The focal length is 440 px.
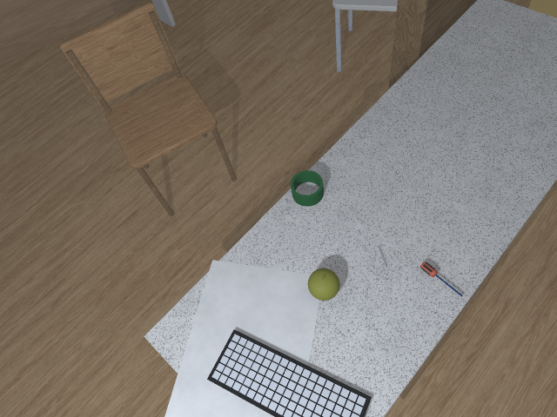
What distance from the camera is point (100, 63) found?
191.8cm

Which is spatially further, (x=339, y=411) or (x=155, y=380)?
(x=155, y=380)

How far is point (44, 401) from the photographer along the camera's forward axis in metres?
1.904

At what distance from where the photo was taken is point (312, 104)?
8.432 feet

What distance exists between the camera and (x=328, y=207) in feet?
4.068

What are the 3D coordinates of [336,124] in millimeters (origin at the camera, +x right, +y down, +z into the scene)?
(326, -474, 2467)

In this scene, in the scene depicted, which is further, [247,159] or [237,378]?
[247,159]

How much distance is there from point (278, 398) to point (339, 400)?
138 mm

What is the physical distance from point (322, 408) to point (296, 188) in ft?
1.957

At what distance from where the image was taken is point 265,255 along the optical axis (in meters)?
1.190

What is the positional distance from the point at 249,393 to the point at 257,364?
6.7cm

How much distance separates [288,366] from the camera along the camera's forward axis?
1.018m

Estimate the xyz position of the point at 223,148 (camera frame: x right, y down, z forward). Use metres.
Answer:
(-0.269, -0.290, 2.129)

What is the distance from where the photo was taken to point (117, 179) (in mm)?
2488

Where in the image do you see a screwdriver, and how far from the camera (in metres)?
(434, 273), 1.078 metres

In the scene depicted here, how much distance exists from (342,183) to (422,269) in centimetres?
33.4

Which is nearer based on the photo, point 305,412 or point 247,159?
point 305,412

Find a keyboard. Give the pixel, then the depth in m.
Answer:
(282, 382), 1.001 m

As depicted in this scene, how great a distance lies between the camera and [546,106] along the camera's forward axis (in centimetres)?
131.1
